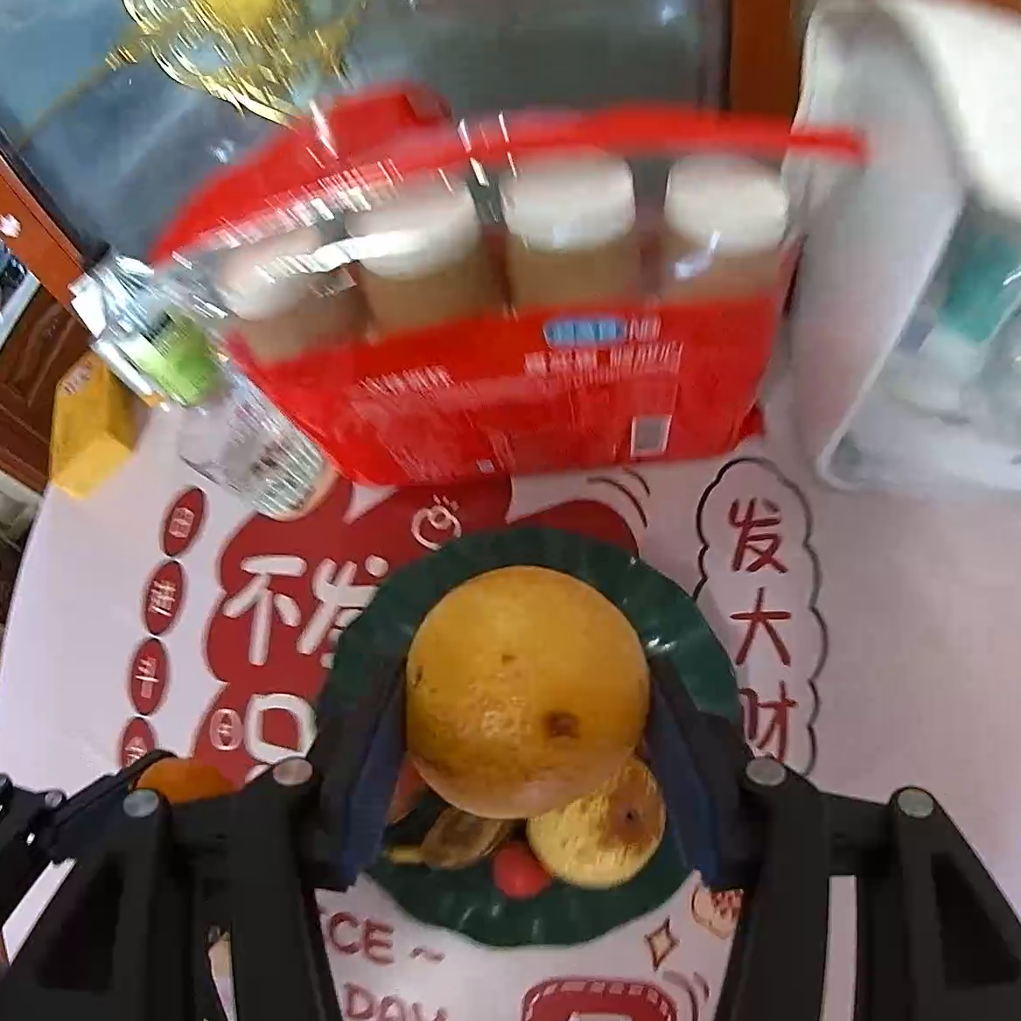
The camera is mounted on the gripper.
Prompt: Before I do anything, I need to know how wide the small yellow fruit near (527, 694) is. I need it in millimetres. Digits only.
Response: 50

Prompt: From this vantage point, how far off is the small yellow fruit near (527, 694) (millimetres)? Digits only.
Response: 95

